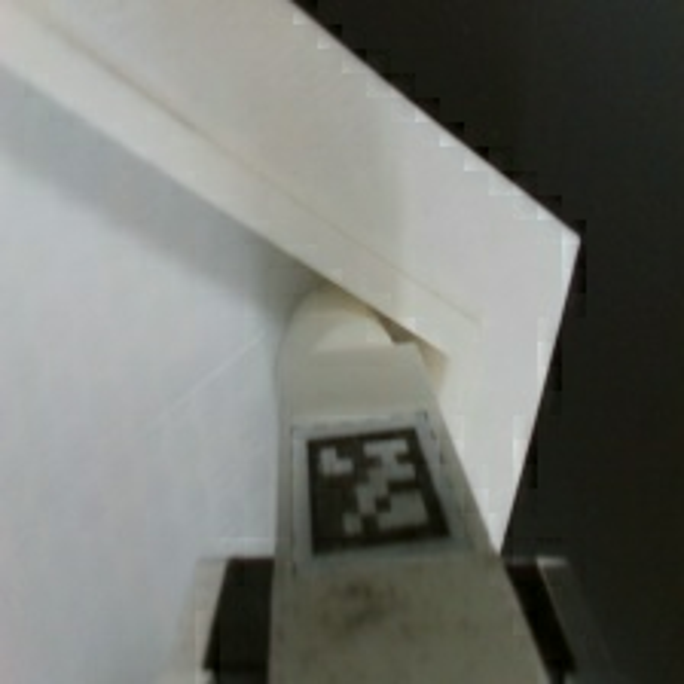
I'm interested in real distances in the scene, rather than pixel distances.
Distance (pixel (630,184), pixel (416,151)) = 86 millimetres
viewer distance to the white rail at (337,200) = 107 millimetres
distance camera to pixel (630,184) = 153 millimetres
